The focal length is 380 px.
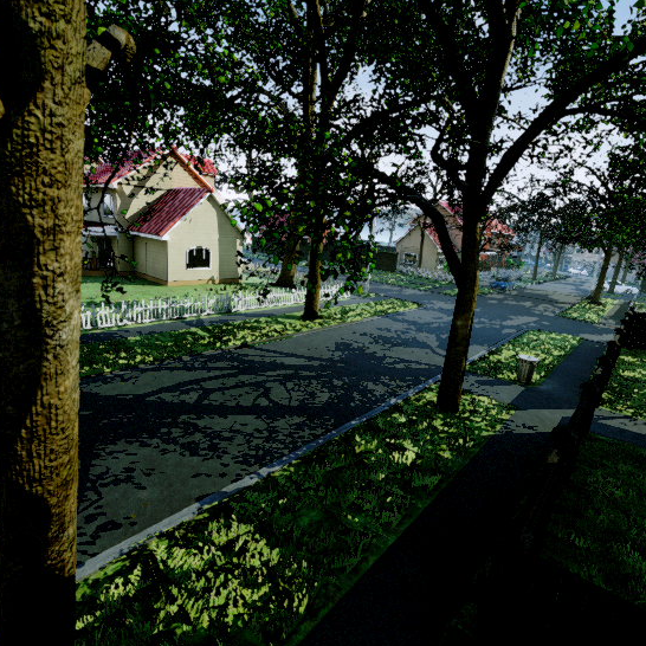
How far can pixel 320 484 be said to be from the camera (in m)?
7.65

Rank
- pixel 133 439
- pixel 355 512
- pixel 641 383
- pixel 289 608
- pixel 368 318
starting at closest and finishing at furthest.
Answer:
1. pixel 289 608
2. pixel 355 512
3. pixel 133 439
4. pixel 641 383
5. pixel 368 318

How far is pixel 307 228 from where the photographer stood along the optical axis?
8.41 meters

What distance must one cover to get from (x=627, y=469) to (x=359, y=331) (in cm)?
1217

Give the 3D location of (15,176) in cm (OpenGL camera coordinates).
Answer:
(-179, 85, -220)

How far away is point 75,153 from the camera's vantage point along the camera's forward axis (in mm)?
2423

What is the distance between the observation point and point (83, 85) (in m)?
2.44

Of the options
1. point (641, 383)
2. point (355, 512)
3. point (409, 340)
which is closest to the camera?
point (355, 512)

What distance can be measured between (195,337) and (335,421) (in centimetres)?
824

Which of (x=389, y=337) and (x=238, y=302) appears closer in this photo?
(x=389, y=337)

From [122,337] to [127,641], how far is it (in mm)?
12231

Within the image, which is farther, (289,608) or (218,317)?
(218,317)

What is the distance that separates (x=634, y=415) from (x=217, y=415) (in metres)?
12.7

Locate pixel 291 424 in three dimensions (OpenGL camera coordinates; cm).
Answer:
(-82, -264, -992)

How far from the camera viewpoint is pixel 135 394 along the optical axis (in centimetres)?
1073

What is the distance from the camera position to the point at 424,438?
9.48m

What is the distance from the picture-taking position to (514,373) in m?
14.9

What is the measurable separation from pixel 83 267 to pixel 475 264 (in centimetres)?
2628

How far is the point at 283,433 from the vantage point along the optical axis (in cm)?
945

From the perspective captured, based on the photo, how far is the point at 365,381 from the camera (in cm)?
1313

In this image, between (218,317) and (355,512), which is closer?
(355,512)

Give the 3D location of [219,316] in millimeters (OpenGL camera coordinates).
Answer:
(-5299, 331, -19422)

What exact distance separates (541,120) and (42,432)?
9.35m
